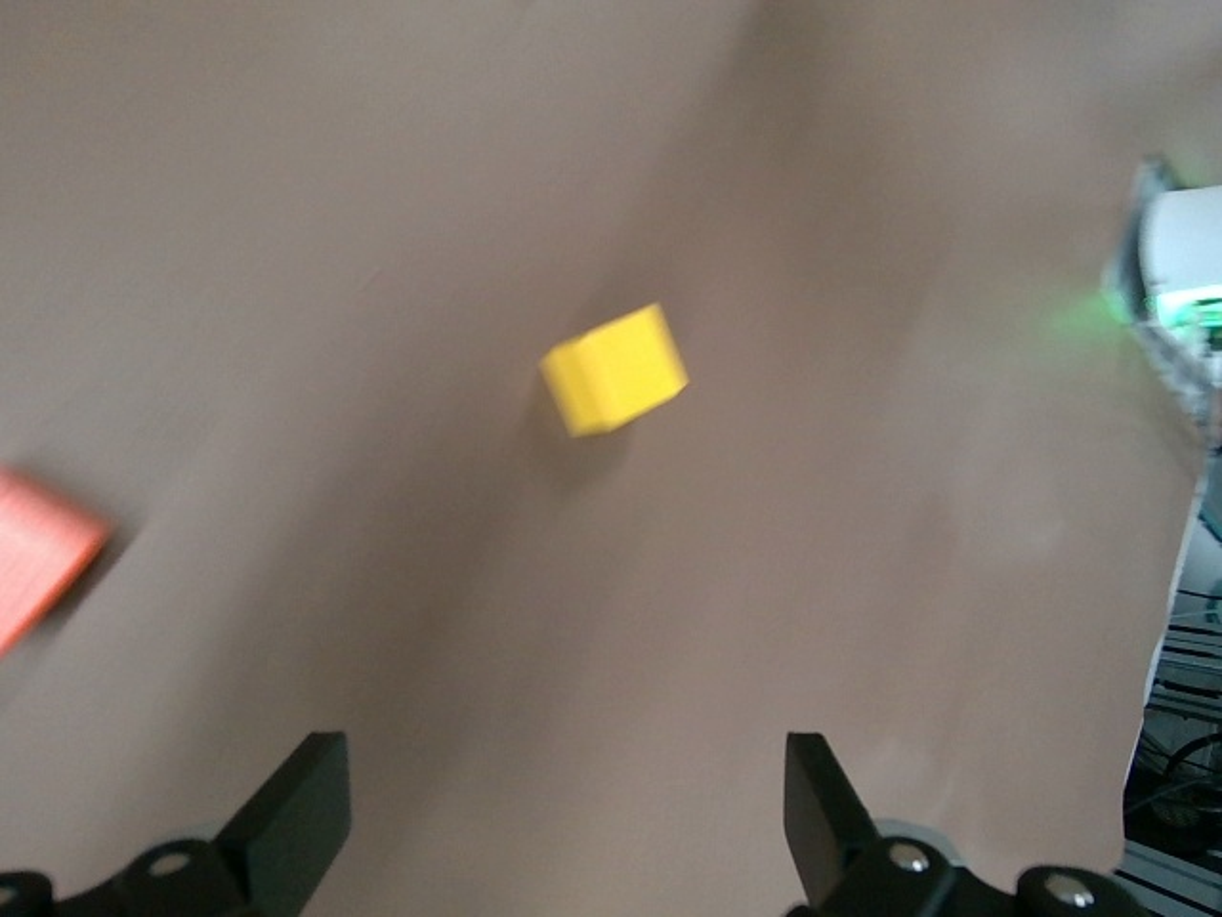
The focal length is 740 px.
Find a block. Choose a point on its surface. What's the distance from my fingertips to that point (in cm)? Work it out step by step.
Where the fingertips would meet: pixel (570, 746), depth ≈ 16.4 cm
Block: pixel (613, 373), depth ≈ 37.8 cm
Forward = object depth − fingertip depth = 37.8 − 16.4 = 21.4 cm
Right of the fingertips ≈ 0.9 cm
Down from the fingertips ≈ -11.0 cm
Straight-line distance = √(forward² + right² + down²) = √(21.4² + 0.9² + (-11.0)²) = 24.1 cm
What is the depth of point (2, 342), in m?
0.303
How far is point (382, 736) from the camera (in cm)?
37.3
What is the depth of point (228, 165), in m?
0.347
